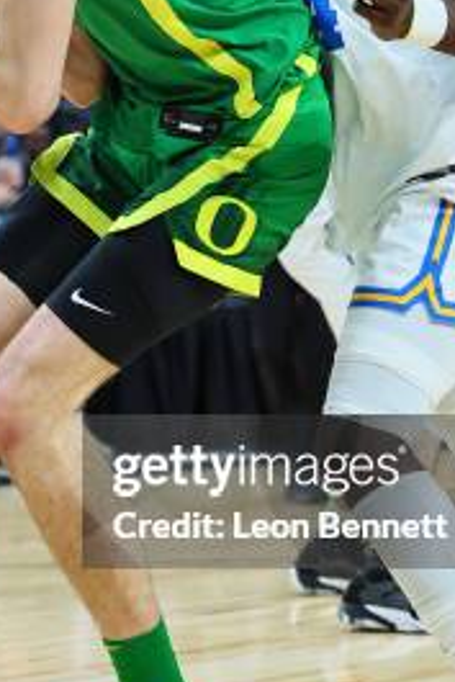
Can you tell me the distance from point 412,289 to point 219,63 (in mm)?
494

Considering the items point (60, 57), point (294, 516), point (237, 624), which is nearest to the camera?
point (60, 57)

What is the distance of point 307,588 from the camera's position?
718 cm

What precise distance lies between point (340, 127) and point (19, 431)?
85cm

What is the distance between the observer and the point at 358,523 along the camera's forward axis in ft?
13.2

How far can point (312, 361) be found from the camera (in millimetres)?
9017

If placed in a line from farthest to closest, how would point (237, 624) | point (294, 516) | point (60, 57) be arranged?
point (294, 516)
point (237, 624)
point (60, 57)

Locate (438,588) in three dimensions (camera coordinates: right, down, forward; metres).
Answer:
(0.33, 0.39, 3.86)

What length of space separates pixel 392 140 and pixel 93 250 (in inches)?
23.9

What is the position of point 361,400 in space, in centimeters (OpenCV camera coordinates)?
(22, 10, 391)

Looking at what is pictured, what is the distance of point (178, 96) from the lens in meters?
3.96

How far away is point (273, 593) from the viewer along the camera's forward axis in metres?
7.20

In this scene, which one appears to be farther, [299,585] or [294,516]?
[294,516]

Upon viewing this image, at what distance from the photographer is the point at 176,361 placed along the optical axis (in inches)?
447

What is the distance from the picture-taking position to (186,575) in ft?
25.5

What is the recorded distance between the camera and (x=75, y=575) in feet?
13.0

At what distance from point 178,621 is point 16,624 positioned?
44 centimetres

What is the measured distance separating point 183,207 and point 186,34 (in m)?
0.28

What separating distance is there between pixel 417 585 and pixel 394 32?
88 cm

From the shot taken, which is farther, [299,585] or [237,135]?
[299,585]

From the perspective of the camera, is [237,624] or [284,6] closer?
[284,6]

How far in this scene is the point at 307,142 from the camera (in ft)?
13.0

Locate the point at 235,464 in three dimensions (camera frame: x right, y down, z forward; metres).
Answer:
(0.03, 0.50, 9.77)
